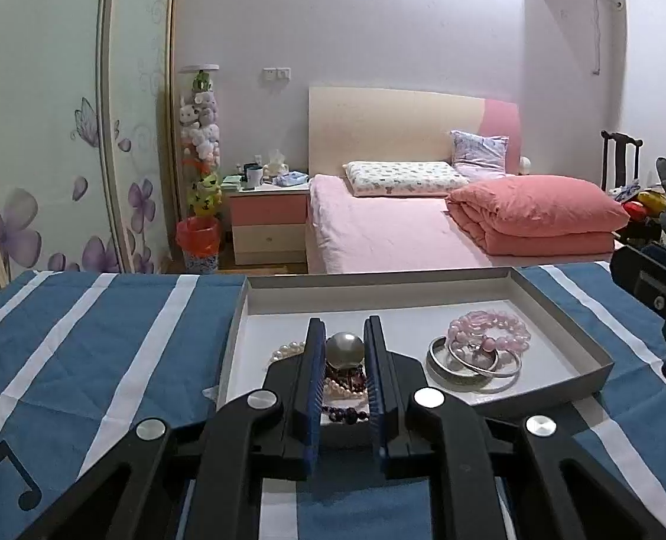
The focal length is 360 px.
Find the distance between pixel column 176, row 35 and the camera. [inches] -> 69.5 inches.
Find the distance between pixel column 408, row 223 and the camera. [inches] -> 60.3 inches.
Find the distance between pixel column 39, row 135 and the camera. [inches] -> 31.8 inches.
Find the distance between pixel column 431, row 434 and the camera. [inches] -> 2.8 inches.
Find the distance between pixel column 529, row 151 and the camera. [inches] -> 91.8 inches.
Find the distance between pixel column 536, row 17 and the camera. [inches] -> 74.4 inches.
